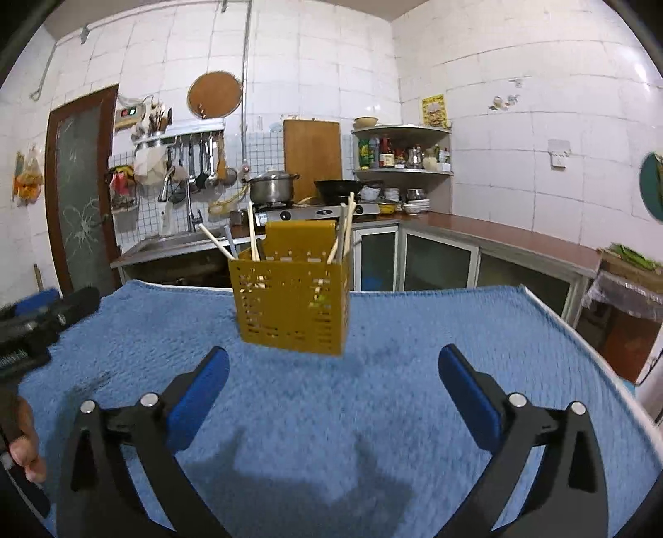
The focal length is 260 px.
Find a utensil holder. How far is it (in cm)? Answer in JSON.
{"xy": [291, 297], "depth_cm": 30.5}
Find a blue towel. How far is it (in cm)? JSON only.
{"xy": [357, 443], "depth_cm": 19.2}
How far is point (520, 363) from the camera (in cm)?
26.1
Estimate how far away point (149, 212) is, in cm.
127.4
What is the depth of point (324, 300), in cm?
29.8
